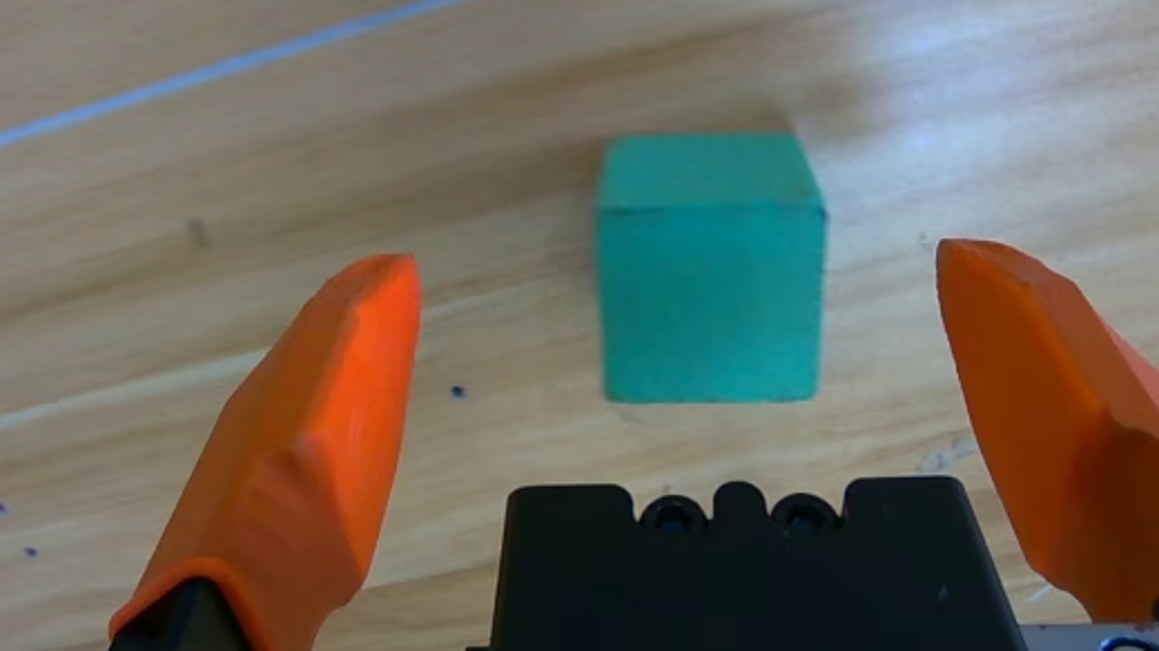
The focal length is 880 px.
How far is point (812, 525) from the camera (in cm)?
7.7
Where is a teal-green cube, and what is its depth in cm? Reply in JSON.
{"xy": [709, 215], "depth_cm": 15.0}
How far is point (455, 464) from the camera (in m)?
0.224
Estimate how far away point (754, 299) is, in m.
0.156
